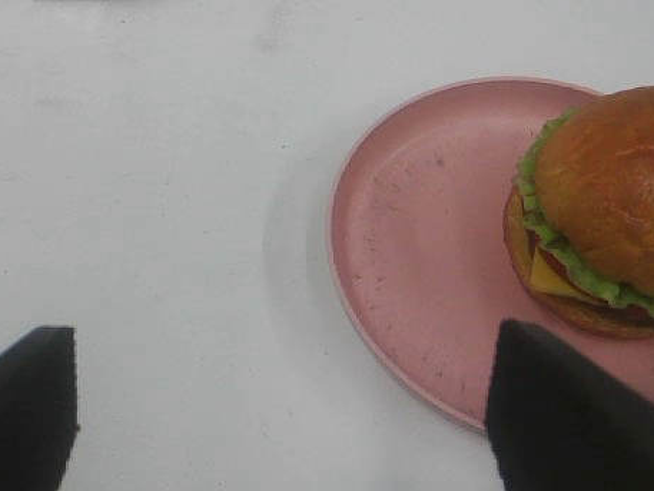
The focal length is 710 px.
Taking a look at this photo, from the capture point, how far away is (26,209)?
406 mm

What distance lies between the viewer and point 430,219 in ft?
1.309

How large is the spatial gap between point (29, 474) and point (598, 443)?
0.245 feet

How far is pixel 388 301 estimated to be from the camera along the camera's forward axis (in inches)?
14.81

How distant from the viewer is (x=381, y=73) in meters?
0.459

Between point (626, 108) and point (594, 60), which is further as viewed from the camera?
point (594, 60)

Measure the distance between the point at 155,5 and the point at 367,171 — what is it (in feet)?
0.686

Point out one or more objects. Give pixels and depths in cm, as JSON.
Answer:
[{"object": "burger", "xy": [634, 211], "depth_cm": 29.4}, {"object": "round pink plate", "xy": [427, 262], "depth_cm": 38.7}]

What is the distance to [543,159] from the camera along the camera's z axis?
0.330 meters

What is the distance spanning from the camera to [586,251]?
0.312 m

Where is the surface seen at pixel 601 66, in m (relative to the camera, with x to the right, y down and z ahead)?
(0.175, -0.115, 0.465)

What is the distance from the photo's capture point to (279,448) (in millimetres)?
346

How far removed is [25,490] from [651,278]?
0.264 metres

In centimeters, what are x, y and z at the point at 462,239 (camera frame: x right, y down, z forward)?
(7.3, -0.3, 39.3)

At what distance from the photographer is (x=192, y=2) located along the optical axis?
1.603ft

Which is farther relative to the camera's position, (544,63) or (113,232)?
(544,63)

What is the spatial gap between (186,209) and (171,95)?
8.8 centimetres
